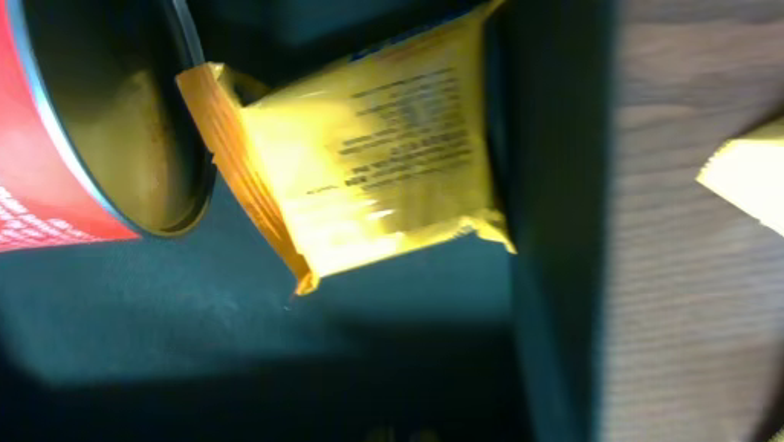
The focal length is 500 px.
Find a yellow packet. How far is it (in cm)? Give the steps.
Location: (353, 162)
Edge pixels: (342, 60), (385, 257)
Size in pixels = sqrt((385 - 342)^2 + (257 - 60)^2) = 202 px
Real size: about 4.7 cm
Distance = focal length * real size / size in pixels = 500 * 4.7 / 202 = 11.6 cm
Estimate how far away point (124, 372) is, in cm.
17.2
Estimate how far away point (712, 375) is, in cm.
17.1
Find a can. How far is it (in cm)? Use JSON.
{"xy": [57, 155], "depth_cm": 7.8}
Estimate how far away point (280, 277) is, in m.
0.16
